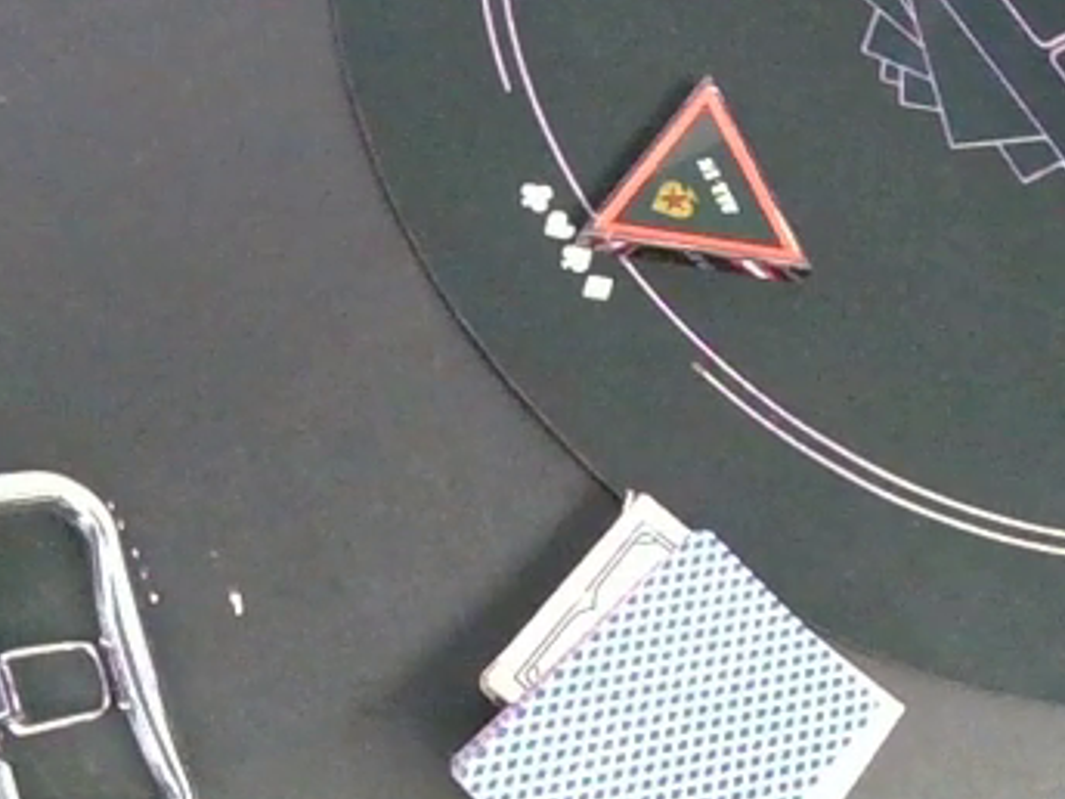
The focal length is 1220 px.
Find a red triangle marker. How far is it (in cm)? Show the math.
Pixel: (695, 202)
Edge pixels: (643, 159), (791, 276)
Size in the image = √((791 - 643)² + (276 - 159)²) = 189 px
True size ≈ 5.5 cm
Depth = focal length · true size / size in the image = 1220 · 5.5 / 189 = 35.5 cm
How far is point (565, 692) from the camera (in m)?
0.28
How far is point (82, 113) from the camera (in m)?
0.34
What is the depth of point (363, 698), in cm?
31.2
